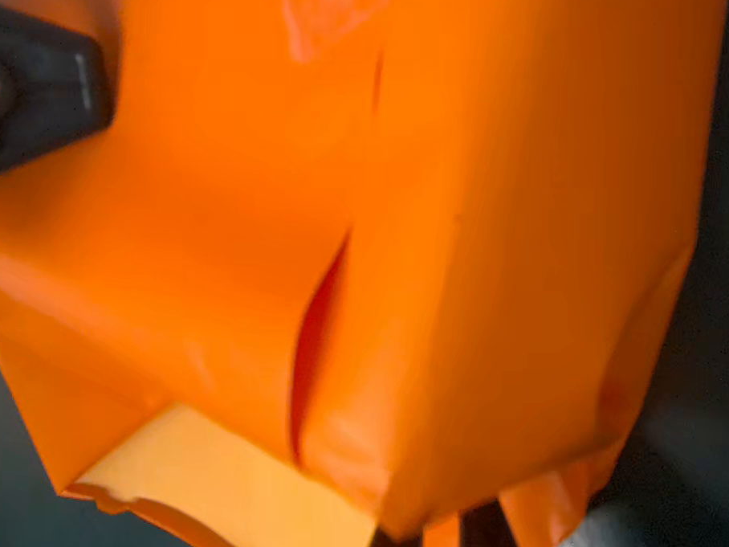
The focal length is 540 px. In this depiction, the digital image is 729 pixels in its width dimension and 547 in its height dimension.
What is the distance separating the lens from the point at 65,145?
0.107 metres

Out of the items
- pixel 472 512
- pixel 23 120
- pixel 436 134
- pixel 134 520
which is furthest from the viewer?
pixel 134 520

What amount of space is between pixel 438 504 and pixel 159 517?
149 millimetres

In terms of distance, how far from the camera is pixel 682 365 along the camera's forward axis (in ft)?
0.346

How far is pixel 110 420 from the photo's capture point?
0.181 meters

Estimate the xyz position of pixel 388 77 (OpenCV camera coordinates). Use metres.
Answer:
(0.003, -0.022, 0.062)

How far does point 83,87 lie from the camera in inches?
3.97

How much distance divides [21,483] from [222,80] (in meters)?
0.256

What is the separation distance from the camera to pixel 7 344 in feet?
0.486

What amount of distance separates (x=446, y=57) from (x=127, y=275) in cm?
6.3

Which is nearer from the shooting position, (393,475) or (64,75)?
(393,475)

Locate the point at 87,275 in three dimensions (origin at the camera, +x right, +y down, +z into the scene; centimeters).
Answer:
(-4.6, -0.1, 9.9)

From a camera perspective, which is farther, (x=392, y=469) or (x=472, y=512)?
(x=472, y=512)

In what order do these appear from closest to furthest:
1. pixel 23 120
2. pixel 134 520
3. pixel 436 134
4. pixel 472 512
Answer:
pixel 436 134 → pixel 472 512 → pixel 23 120 → pixel 134 520

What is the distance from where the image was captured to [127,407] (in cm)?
18.3

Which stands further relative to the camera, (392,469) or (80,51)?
(80,51)

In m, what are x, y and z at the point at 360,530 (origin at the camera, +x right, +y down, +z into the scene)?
(0.000, 0.061, 0.150)

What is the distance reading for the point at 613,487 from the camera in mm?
114

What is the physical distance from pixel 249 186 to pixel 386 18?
3.1cm

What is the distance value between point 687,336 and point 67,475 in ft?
0.580

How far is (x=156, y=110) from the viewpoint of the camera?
94 millimetres

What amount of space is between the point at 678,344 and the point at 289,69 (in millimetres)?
91

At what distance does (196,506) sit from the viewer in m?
0.183
